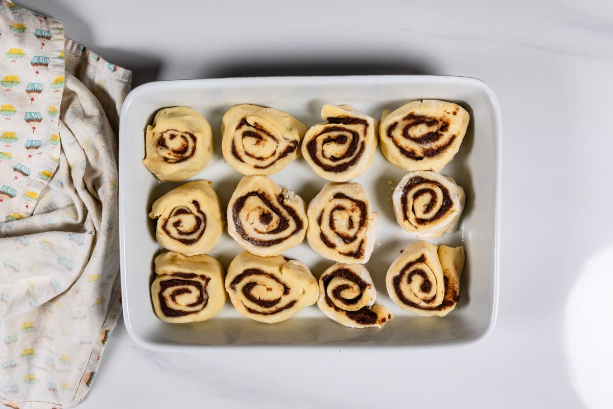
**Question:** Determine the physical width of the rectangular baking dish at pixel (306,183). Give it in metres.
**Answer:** The physical width of the rectangular baking dish at pixel (306,183) comes out to 0.341 metres.

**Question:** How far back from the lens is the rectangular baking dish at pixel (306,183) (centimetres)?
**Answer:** From the lens, the rectangular baking dish at pixel (306,183) is about 59.5 centimetres away.

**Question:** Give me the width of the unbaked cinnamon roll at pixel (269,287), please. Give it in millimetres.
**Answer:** From the image, the width of the unbaked cinnamon roll at pixel (269,287) is estimated at 85 millimetres.

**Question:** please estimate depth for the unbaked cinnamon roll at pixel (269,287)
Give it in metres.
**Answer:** In camera coordinates, the unbaked cinnamon roll at pixel (269,287) has a depth of 0.570 metres.

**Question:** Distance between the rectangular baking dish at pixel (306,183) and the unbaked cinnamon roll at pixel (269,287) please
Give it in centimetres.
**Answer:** The rectangular baking dish at pixel (306,183) and the unbaked cinnamon roll at pixel (269,287) are 10.5 centimetres apart.

